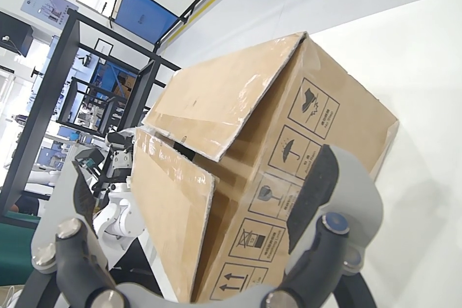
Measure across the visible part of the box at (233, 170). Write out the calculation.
Physical span ≈ 24.3 cm
Edge pixels: (159, 253), (333, 60)
Span in the image = sqrt((333 - 159)^2 + (253 - 60)^2) = 260 px
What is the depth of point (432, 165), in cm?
21.6
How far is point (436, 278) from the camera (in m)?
0.189
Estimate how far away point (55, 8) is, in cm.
283.0
